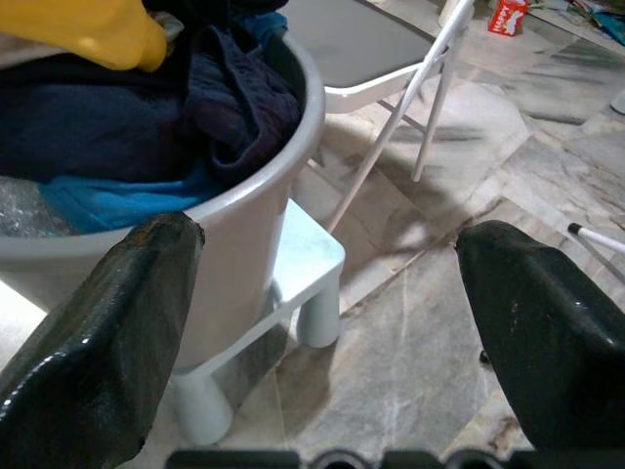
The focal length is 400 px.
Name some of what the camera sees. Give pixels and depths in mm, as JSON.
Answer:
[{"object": "small white stool", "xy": [304, 265], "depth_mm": 579}]

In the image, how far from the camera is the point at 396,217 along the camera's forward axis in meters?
1.044

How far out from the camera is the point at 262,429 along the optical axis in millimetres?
715

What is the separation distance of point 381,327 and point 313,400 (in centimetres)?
21.0

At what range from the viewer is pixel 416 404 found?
76.7 centimetres

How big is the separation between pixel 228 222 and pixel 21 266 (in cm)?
10.4

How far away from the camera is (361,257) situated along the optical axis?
0.957 metres

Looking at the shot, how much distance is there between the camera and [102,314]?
2.40 inches

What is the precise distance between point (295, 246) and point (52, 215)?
39.1cm

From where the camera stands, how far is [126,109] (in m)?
0.237

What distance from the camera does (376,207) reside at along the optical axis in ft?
3.460

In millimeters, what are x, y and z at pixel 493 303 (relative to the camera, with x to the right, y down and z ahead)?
(39, 16, 86)

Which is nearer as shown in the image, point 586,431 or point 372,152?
point 586,431

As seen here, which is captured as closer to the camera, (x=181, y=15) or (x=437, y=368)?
(x=181, y=15)

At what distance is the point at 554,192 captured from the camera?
117.4 cm

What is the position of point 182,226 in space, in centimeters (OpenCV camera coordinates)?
(-2.9, -0.1, 9.0)

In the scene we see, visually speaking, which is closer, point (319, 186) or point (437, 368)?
point (437, 368)

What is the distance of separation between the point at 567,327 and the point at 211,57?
0.276 m
